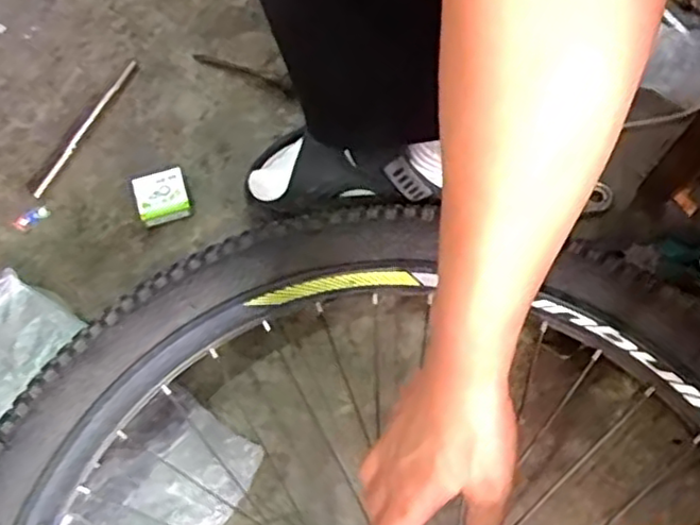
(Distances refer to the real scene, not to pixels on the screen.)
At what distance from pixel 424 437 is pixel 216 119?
429 mm

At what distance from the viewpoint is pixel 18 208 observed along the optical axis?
67.0cm

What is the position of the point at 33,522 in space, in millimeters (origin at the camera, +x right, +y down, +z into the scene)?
(-216, 177, 478)

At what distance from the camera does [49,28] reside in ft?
2.481

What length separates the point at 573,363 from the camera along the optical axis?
593 mm

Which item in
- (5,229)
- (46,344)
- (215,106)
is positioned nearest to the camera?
(46,344)

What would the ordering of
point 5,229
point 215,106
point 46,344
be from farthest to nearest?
point 215,106, point 5,229, point 46,344

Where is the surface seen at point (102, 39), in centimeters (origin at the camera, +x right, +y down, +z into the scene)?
(-26.4, -23.7, 74.6)

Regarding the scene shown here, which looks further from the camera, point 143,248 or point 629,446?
point 143,248

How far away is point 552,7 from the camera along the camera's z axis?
0.889 ft

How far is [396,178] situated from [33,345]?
0.330 metres

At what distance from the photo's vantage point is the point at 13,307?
58.5cm

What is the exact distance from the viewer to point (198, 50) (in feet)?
2.412

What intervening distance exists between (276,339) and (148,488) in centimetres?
15.5

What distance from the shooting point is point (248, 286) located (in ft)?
1.805

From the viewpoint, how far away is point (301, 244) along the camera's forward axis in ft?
1.832

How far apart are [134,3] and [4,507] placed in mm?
541

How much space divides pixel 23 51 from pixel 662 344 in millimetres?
673

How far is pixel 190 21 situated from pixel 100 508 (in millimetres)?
496

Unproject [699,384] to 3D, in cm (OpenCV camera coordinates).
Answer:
(25.5, 8.9, 52.3)

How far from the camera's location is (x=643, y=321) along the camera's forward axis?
1.772 ft

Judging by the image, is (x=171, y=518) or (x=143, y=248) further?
(x=143, y=248)

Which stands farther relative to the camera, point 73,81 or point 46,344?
point 73,81
